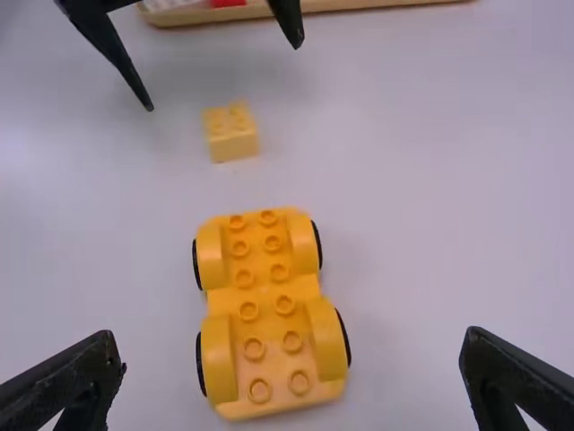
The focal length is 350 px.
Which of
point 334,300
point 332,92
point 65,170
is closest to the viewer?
point 334,300

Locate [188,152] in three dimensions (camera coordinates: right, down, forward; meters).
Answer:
(-0.069, -0.047, 0.243)

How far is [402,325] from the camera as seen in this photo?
171 millimetres

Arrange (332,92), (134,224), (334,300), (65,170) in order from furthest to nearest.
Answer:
(332,92) > (65,170) > (134,224) > (334,300)

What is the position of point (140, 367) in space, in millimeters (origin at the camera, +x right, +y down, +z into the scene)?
(-68, 68, 160)

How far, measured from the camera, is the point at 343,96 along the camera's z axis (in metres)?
0.28

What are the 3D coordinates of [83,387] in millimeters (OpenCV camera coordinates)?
(-47, 38, 80)

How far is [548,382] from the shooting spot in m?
0.06

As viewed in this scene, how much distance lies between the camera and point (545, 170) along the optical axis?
0.23m

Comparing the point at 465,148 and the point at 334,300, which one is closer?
the point at 334,300

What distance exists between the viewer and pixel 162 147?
24.6 cm

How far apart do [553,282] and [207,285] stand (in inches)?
7.04

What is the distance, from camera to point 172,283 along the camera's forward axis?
0.18m

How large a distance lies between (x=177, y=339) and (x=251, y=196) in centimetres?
9.4

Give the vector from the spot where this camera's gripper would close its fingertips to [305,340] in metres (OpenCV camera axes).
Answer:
(0.006, 0.015, 0.049)

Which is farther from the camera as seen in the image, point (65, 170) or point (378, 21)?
point (378, 21)

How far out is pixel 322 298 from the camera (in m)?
0.15

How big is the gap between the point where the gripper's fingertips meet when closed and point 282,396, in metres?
0.05

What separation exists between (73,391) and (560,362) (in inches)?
7.63

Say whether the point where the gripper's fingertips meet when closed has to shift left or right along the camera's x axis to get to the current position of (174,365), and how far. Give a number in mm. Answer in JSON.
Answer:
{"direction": "left", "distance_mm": 53}

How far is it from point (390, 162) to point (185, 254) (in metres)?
0.14

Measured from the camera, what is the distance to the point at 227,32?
342 millimetres

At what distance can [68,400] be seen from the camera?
0.07 metres

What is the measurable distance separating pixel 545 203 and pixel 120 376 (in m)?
0.24

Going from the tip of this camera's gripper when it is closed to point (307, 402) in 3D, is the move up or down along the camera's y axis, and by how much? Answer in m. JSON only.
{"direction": "down", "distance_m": 0.035}

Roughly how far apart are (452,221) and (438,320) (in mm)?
64

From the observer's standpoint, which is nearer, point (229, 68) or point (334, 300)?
point (334, 300)
